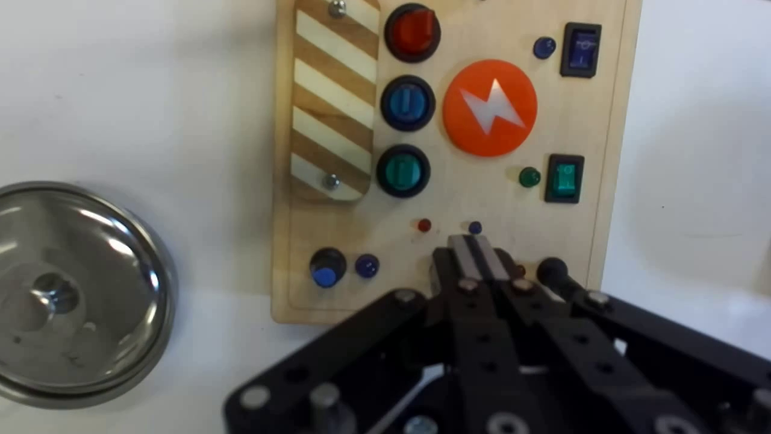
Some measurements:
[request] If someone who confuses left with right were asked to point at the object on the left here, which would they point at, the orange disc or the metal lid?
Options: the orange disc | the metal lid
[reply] the orange disc
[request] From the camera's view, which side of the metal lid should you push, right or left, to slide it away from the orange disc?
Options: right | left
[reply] right
